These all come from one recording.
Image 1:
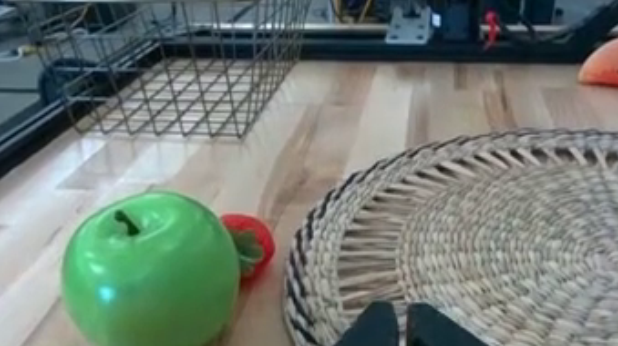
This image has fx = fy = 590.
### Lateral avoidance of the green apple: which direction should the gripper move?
right

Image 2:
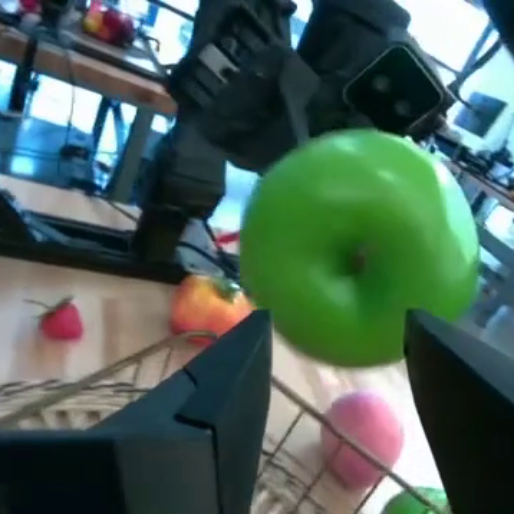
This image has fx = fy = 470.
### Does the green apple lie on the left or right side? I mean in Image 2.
right

